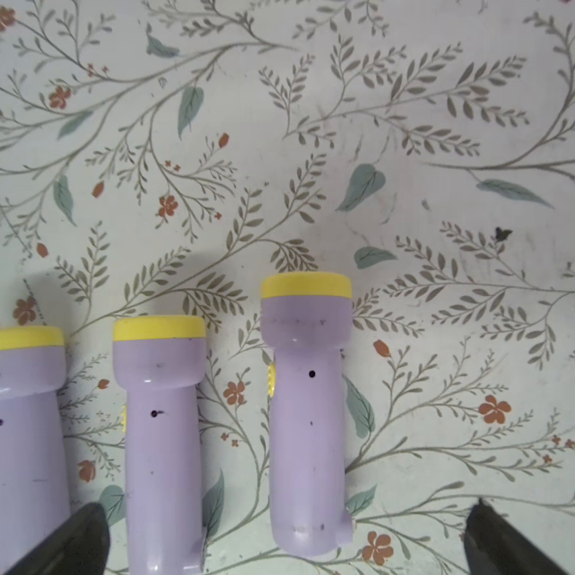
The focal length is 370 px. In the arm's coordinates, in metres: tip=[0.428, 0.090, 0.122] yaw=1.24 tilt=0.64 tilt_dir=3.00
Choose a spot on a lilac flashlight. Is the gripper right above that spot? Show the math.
Lilac flashlight: pixel (14, 361)
Going straight down, the gripper lands at: (311, 467)
Gap right in the image ≈ -0.148 m
Gap up in the image ≈ 0.043 m
Image right, in the arm's axes = (cos(yaw), sin(yaw)) = (cos(1.24), sin(1.24)) = (0.325, 0.946)
Image up, in the arm's axes = (-sin(yaw), cos(yaw)) = (-0.946, 0.325)
Move = gap right × image right + gap up × image up = -0.148 × (0.325, 0.946) + 0.043 × (-0.946, 0.325) = (-0.089, -0.126) m
New position = tip + move = (0.428, 0.090) + (-0.089, -0.126) = (0.339, -0.036) m
Distance to move = √((-0.089)² + (-0.126)²) = 0.154 m
Lined up (within 0.02 m)? 0.154 ≥ 0.02, so no
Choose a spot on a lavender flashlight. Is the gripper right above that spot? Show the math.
Lavender flashlight: pixel (308, 309)
Going straight down, the gripper lands at: (311, 467)
Gap right in the image ≈ -0.001 m
Gap up in the image ≈ 0.066 m
Image right, in the arm's axes = (cos(yaw), sin(yaw)) = (cos(1.24), sin(1.24)) = (0.325, 0.946)
Image up, in the arm's axes = (-sin(yaw), cos(yaw)) = (-0.946, 0.325)
Move = gap right × image right + gap up × image up = -0.001 × (0.325, 0.946) + 0.066 × (-0.946, 0.325) = (-0.063, 0.021) m
New position = tip + move = (0.428, 0.090) + (-0.063, 0.021) = (0.365, 0.111) m
Distance to move = √((-0.063)² + 0.021²) = 0.066 m
Lined up (within 0.02 m)? 0.066 ≥ 0.02, so no
